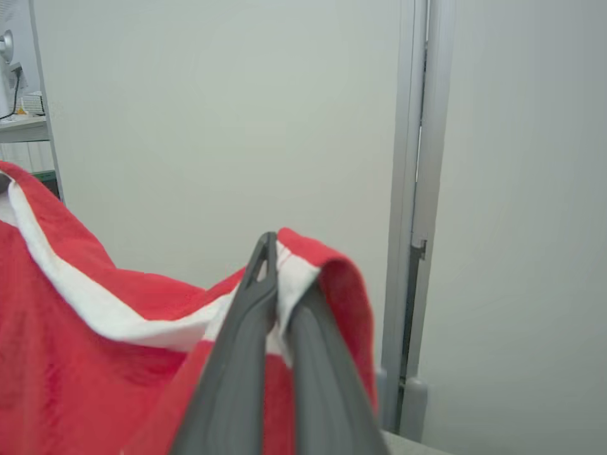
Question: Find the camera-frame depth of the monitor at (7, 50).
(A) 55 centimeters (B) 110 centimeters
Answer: B

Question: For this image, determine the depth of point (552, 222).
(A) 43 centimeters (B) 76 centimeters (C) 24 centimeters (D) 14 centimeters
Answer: A

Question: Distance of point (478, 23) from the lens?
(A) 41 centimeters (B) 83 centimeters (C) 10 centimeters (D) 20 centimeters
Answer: A

